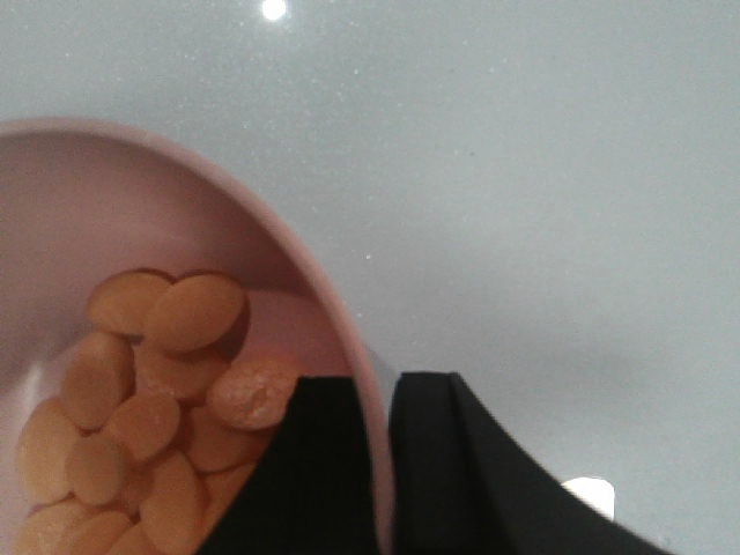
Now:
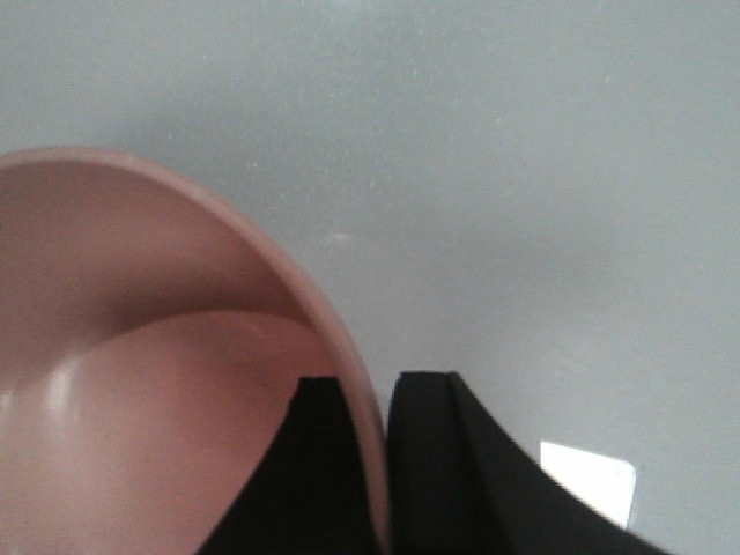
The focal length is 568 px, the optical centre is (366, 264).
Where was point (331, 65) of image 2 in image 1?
[202, 49]
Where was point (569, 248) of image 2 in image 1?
[529, 255]
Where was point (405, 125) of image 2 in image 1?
[305, 118]
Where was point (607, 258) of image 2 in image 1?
[579, 264]
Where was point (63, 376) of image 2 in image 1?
out of view
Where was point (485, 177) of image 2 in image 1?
[413, 175]
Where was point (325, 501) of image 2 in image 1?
on the gripper
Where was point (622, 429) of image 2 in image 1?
[626, 487]
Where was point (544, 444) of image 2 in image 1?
hidden
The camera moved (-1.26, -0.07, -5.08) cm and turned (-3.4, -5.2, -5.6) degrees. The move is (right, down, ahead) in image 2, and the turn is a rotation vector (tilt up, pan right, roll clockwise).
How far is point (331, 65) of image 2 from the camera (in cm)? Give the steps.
In image 1: (202, 49)
Lens distortion: small
Without the rotation = (202, 49) rotated by (3.4, 5.2, 5.6) degrees = (276, 2)
Shift in y = 2 - 65 = -63 px
Pixels from centre = 2 - 264 = -262 px
Depth = (focal length × move down - pixels from centre × move ahead) / shift = (568 × (-0.07) - (-262) × (-5.08)) / (-63) = (-39.76 - 1330.96) / (-63) = -1370.72 / (-63) = 21.8 cm
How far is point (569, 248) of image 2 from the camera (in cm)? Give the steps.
In image 1: (529, 255)
Lens distortion: small
Without the rotation = (529, 255) rotated by (3.4, 5.2, 5.6) degrees = (589, 240)
Shift in x = 589 - 569 = 20 px
Pixels from centre = 589 - 366 = 223 px
Depth = (focal length × move right - pixels from centre × move ahead) / shift = (568 × (-1.26) - 223 × (-5.08)) / 20 = (-715.68 - (-1132.84)) / 20 = 417.16 / 20 = 20.9 cm
